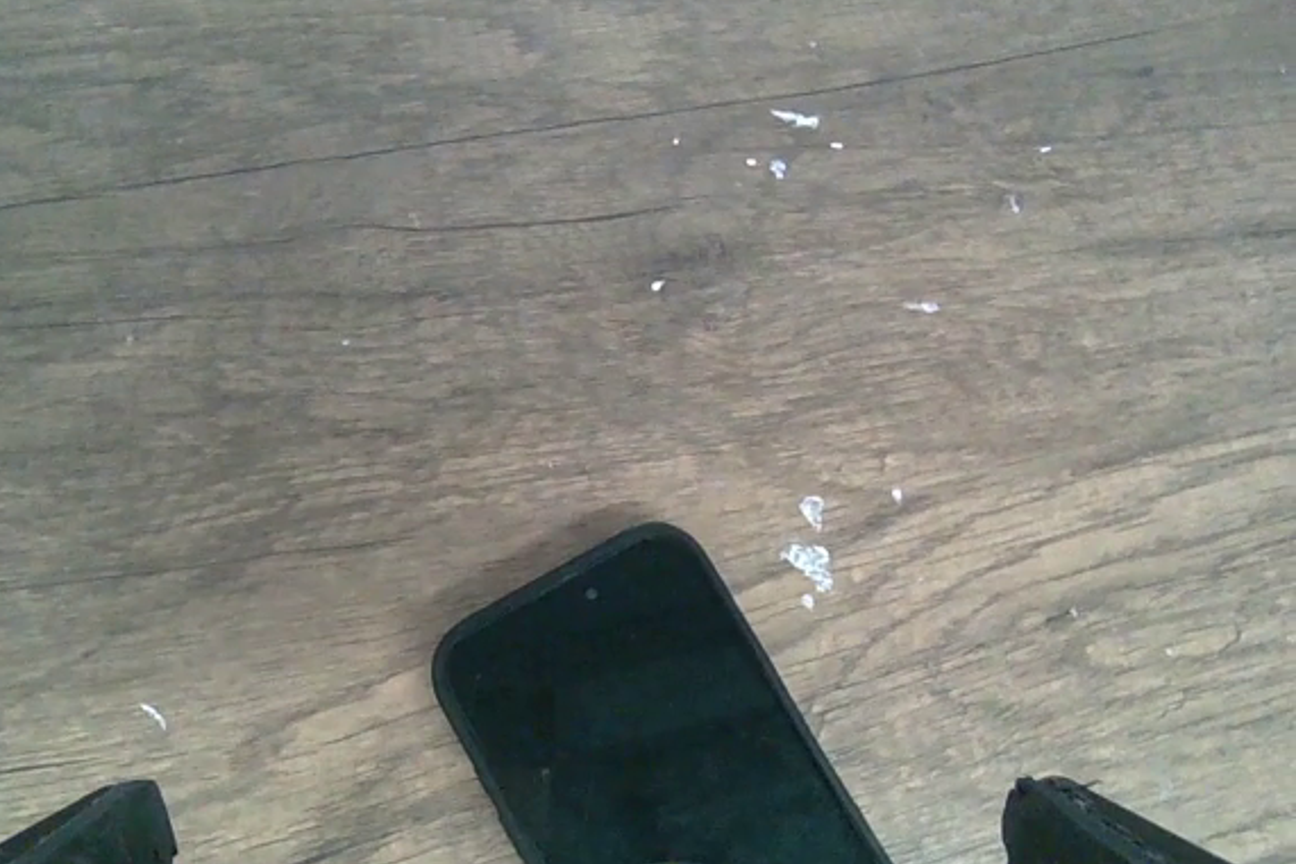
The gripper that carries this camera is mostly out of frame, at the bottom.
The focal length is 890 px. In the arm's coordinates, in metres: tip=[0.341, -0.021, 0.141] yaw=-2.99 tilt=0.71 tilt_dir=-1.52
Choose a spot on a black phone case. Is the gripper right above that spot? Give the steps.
Black phone case: pixel (648, 531)
Going straight down, the gripper lands at: (541, 792)
Error right in the image: about 0.027 m
Error up in the image: about 0.063 m
Image right, in the arm's axes = (cos(yaw), sin(yaw)) = (cos(-2.99), sin(-2.99)) = (-0.989, -0.151)
Image up, in the arm's axes = (-sin(yaw), cos(yaw)) = (0.151, -0.989)
Move = error right * image right + error up * image up = 0.027 * (-0.989, -0.151) + 0.063 * (0.151, -0.989) = (-0.017, -0.066) m
New position = tip + move = (0.341, -0.021) + (-0.017, -0.066) = (0.324, -0.087) m
Length of the move = sqrt((-0.017)^2 + (-0.066)^2) = 0.068 m
Lined up (within 0.02 m)? 0.068 >= 0.02, so no
